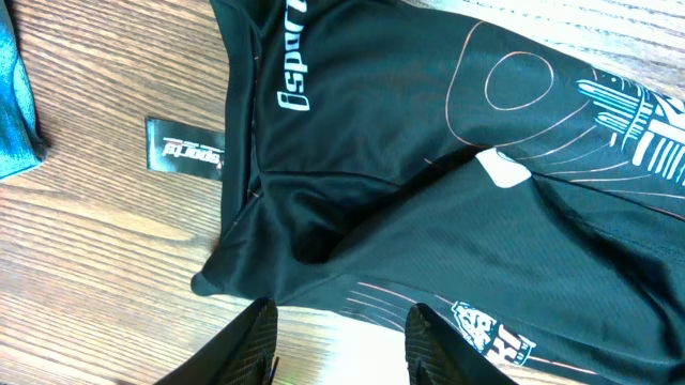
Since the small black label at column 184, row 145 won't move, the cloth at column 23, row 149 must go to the right in the image to meet it.
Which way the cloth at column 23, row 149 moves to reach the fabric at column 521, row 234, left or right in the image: right.
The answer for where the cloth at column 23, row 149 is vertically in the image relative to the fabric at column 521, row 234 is up.
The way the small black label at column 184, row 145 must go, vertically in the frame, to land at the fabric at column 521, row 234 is down.
